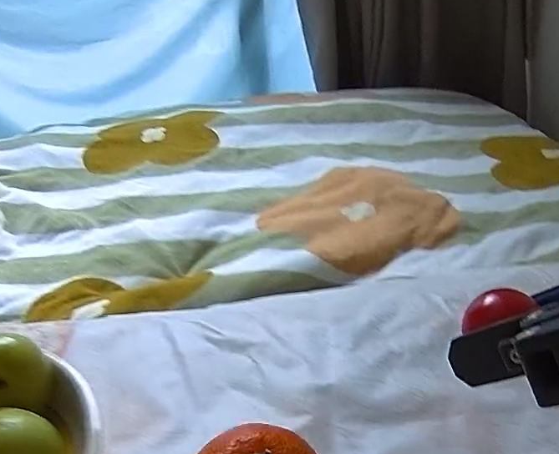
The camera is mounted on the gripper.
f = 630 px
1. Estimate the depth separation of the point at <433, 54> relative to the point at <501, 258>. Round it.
70 cm
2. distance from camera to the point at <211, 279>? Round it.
75 cm
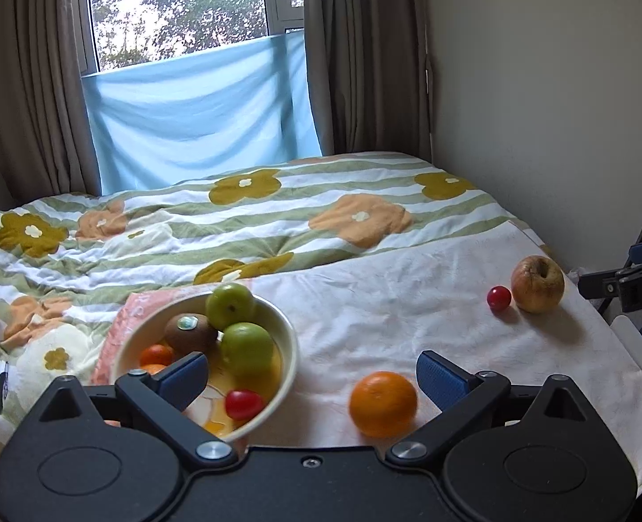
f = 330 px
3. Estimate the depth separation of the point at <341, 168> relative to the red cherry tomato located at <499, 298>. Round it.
84 cm
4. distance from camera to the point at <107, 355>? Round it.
32 cm
